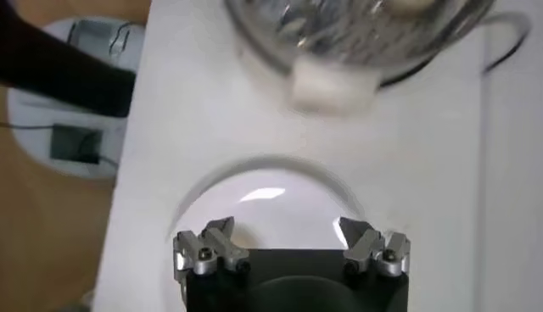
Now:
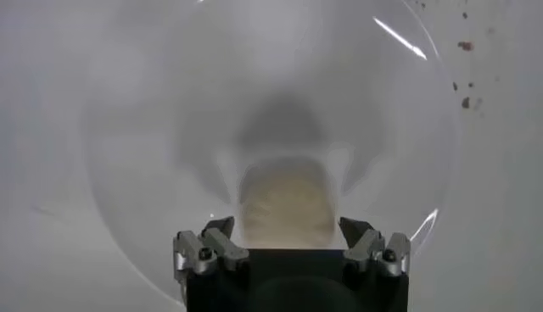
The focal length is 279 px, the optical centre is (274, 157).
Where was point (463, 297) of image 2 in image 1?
out of view
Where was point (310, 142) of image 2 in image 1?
hidden
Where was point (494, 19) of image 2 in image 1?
[410, 221]
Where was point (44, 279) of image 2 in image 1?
out of view
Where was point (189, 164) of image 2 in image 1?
hidden
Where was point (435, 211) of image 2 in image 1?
out of view
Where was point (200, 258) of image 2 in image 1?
on the gripper
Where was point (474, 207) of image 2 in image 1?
out of view
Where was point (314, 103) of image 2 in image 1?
hidden
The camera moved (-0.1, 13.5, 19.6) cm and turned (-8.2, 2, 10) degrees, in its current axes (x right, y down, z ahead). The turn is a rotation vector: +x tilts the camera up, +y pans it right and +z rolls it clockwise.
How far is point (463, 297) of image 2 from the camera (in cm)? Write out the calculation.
Match in image 1: out of view, so can't triangulate
Depth ≈ 27.4 cm
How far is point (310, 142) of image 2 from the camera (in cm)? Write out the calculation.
Match in image 1: hidden, so can't triangulate
Depth ≈ 25.4 cm
